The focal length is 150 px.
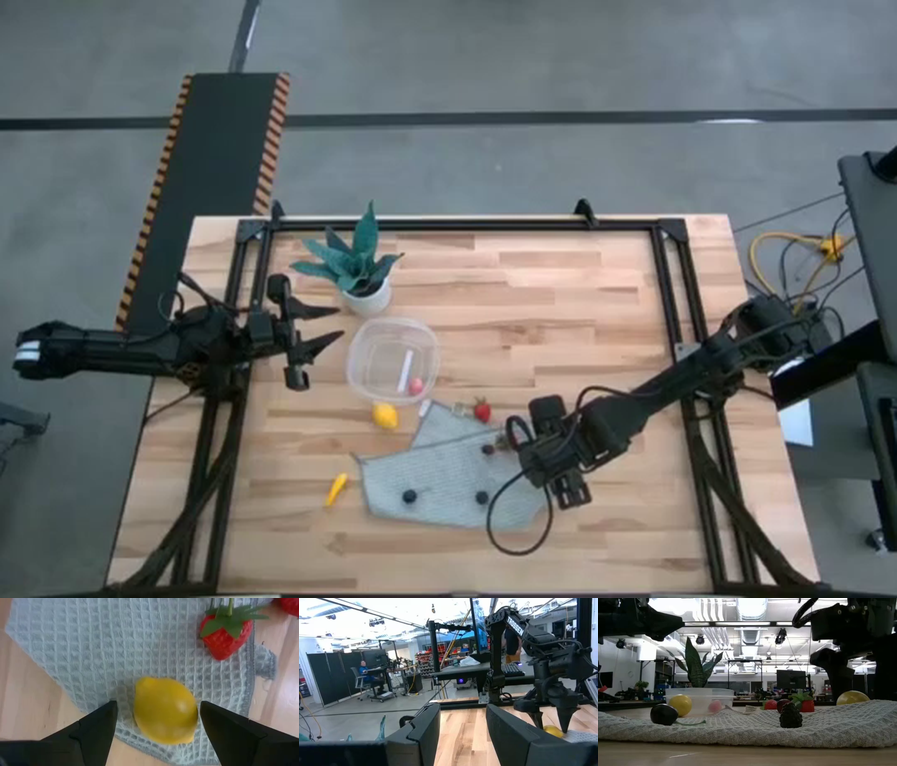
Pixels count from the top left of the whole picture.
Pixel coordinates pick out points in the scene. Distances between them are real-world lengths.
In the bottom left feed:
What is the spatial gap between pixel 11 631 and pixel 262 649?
0.582ft

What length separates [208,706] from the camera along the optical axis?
0.099 meters

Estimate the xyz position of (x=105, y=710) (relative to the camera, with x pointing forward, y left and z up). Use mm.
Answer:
(84, 24, -16)

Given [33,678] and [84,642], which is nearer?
[84,642]

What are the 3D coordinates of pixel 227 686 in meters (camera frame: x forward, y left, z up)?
(0.119, -0.062, -0.004)

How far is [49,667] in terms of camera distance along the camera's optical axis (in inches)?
3.77

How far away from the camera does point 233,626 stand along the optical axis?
88mm

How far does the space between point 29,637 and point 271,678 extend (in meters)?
0.174

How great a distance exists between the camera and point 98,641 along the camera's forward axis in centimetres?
10.0

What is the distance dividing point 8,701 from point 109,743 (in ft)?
0.333

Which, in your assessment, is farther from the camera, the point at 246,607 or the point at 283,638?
the point at 283,638

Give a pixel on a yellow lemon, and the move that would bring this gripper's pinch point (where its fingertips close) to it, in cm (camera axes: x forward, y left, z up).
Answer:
(164, 710), offset (-1.5, 0.1, 0.1)

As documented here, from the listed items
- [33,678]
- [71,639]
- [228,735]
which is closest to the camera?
[228,735]

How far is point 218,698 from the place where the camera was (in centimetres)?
12.1

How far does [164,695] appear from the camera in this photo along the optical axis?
95 millimetres

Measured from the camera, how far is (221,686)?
12.0 centimetres

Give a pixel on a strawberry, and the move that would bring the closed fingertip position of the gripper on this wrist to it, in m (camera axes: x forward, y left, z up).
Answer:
(228, 626), offset (-0.020, -0.036, 0.051)

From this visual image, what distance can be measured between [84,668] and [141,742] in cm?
7.4

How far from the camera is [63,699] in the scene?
12.6 centimetres
